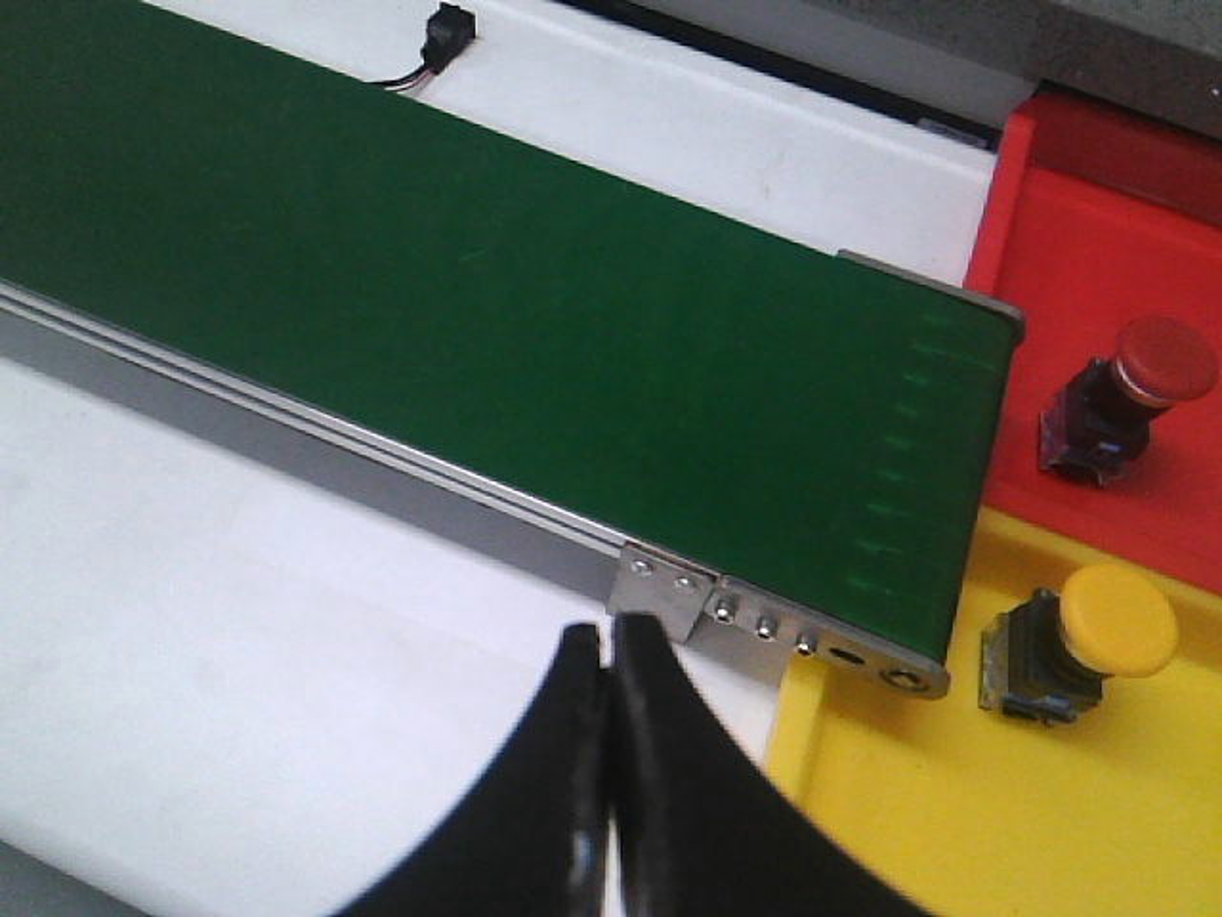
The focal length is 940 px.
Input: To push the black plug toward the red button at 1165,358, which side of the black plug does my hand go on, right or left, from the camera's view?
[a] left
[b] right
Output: a
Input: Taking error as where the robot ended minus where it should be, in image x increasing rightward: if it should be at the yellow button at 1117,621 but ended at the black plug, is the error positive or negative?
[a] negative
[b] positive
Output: a
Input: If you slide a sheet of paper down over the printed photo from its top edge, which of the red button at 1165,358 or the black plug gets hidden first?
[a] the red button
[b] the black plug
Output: b
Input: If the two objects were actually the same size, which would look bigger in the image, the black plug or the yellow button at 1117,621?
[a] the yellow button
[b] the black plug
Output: a
